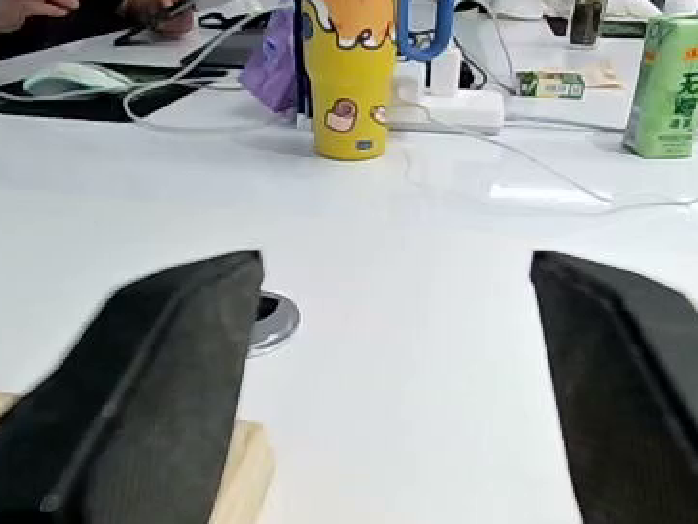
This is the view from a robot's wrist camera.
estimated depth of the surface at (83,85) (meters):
0.698
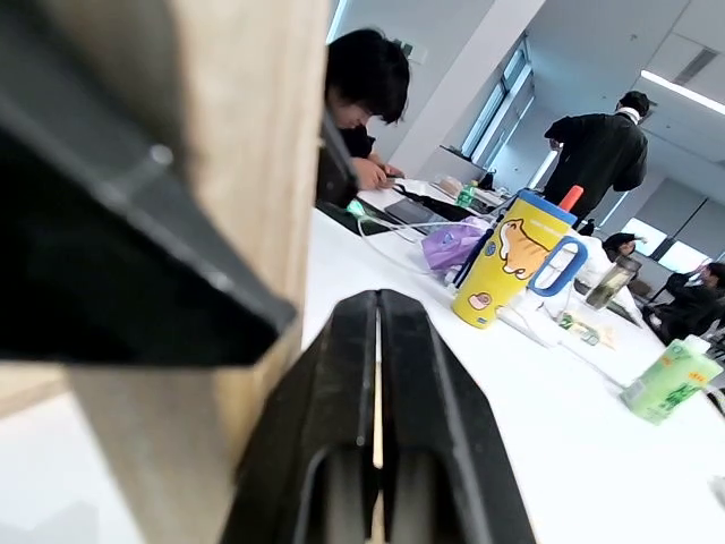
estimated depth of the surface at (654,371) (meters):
0.511
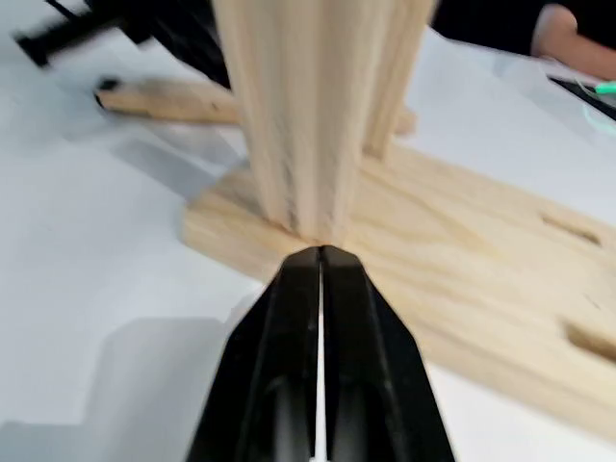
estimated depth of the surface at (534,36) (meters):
0.706
